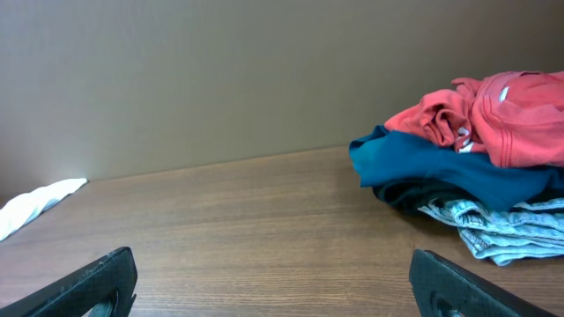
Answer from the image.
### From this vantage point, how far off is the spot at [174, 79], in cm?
59.8

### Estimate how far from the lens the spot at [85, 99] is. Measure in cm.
65.4

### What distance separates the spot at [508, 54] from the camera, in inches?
19.4

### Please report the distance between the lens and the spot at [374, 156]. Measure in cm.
38.6

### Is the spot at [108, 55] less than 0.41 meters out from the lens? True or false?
false

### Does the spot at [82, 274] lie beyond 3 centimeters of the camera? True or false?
true

